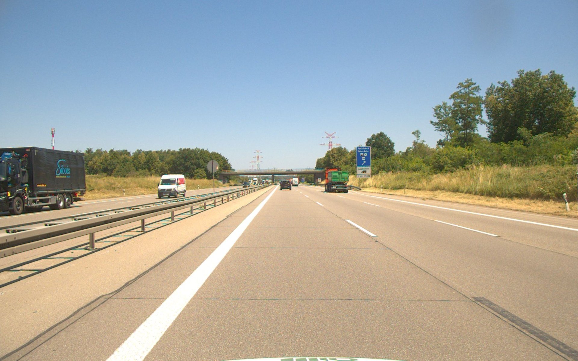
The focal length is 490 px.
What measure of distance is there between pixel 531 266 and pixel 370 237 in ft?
16.9

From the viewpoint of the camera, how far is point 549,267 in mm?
8848

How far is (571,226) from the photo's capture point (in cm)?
1832

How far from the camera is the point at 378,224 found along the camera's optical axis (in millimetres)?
17858

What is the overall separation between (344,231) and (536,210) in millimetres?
16503

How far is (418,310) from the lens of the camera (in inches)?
227

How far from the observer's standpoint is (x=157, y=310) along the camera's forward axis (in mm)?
5734

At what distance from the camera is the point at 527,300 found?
6415 millimetres

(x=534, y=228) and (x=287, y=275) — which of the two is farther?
(x=534, y=228)

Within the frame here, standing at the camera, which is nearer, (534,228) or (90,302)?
(90,302)

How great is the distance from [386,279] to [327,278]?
3.06 ft

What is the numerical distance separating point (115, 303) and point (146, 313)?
2.08ft

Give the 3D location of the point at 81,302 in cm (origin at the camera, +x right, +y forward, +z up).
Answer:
(-269, 616, -151)

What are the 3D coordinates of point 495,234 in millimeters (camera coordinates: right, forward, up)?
(6072, 14618, -1628)

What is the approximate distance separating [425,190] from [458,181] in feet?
26.6

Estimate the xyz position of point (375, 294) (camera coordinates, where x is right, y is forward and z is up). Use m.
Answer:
(1.12, 6.68, -1.54)

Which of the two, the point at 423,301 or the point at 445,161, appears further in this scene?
the point at 445,161

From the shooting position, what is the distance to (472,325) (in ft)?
17.2

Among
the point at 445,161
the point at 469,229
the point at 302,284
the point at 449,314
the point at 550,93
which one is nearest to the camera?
the point at 449,314

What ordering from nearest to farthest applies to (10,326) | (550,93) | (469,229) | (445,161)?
(10,326), (469,229), (445,161), (550,93)

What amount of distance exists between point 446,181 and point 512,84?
32364mm

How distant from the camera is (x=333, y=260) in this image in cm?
951

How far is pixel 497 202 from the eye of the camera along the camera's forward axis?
1279 inches
